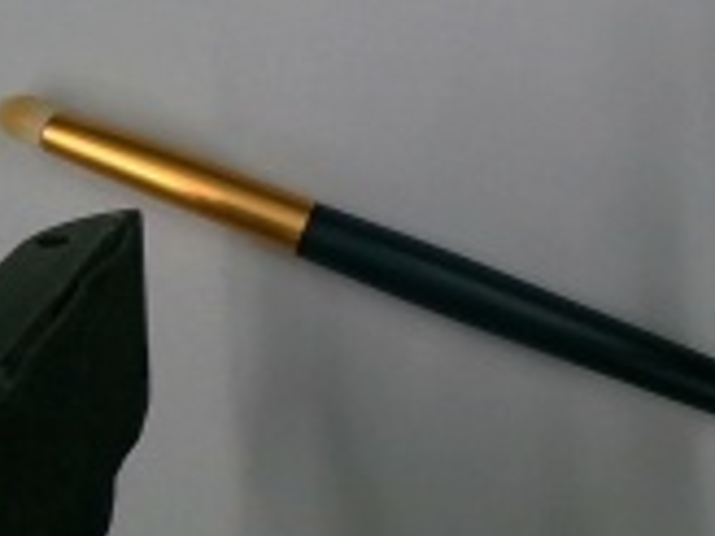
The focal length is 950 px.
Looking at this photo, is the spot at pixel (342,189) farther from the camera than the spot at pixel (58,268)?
Yes.

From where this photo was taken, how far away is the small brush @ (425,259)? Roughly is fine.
0.12 metres.

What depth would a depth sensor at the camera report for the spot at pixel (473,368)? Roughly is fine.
0.12 metres.

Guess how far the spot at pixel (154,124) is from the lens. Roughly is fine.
0.12 metres.

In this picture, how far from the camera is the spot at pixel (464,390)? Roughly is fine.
0.13 metres.

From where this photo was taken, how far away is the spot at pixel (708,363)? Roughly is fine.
0.12 metres.

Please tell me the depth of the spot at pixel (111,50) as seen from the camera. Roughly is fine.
0.12 metres.

